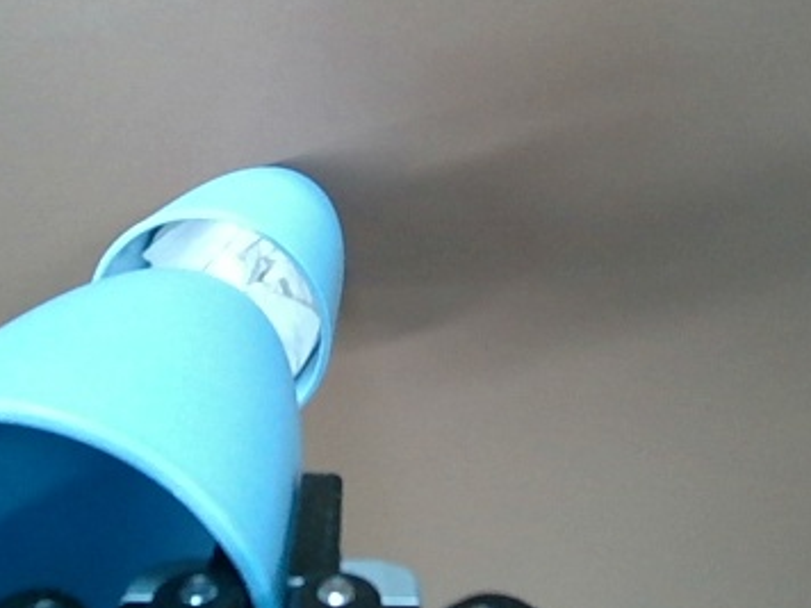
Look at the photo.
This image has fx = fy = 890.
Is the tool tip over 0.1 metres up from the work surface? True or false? True.
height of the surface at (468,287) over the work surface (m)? 0.000
